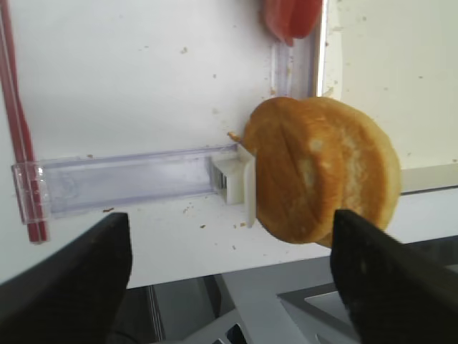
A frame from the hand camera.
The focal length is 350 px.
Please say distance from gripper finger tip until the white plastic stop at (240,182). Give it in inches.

~3.5 in

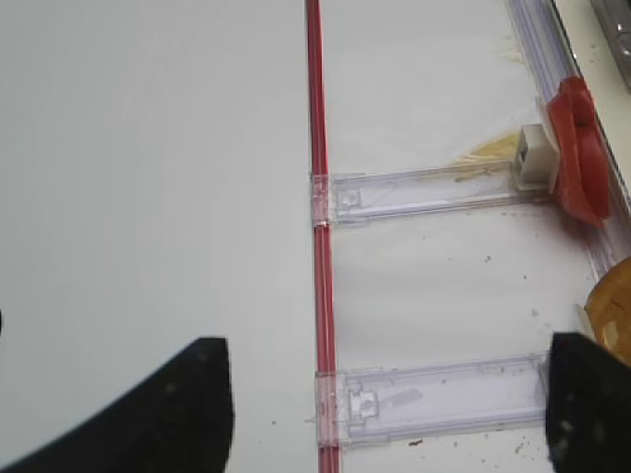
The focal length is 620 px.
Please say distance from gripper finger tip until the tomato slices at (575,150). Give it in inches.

~10.3 in

